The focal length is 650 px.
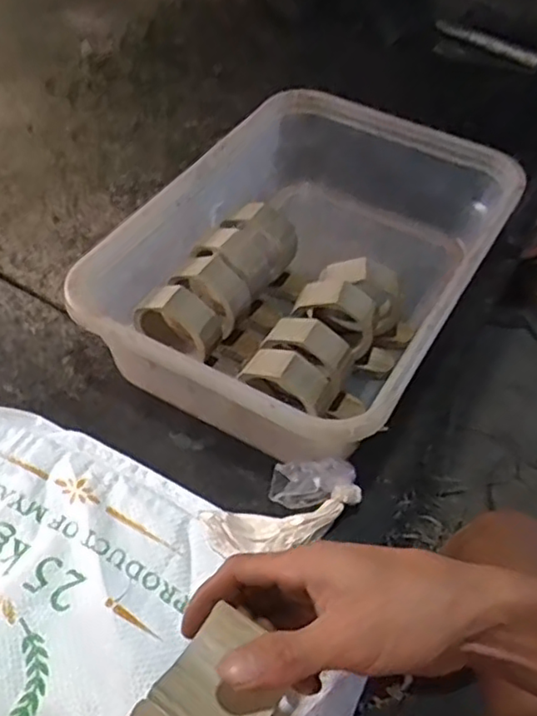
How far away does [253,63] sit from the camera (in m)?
0.88

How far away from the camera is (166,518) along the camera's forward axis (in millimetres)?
433

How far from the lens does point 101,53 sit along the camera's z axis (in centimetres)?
84.8

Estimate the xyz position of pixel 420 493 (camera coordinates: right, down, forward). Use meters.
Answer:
(0.248, 0.222, 1.051)

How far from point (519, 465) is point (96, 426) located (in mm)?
923

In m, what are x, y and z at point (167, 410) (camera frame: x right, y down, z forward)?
(-0.079, 0.042, 0.503)

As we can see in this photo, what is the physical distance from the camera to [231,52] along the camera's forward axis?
0.90 m

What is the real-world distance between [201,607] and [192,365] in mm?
154

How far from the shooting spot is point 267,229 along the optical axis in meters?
0.55

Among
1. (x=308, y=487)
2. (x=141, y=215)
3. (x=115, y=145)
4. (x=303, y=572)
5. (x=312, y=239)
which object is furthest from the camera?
(x=115, y=145)

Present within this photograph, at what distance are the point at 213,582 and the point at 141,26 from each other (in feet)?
2.69

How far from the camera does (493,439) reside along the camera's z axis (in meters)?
1.21

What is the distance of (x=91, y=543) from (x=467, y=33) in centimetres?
86.2

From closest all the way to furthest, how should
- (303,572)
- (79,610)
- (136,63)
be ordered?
1. (303,572)
2. (79,610)
3. (136,63)

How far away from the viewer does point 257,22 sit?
37.32 inches

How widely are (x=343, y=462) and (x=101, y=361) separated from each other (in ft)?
0.71

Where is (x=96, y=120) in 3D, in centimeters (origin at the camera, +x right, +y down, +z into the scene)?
(-19.7, -26.9, 74.8)

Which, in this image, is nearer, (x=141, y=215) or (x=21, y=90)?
(x=141, y=215)

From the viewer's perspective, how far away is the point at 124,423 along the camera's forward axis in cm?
49.4

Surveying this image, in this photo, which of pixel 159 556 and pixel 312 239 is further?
pixel 312 239

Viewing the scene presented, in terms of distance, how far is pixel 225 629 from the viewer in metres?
0.31

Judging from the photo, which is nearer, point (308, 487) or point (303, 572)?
point (303, 572)

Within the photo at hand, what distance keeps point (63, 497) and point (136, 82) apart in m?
0.57
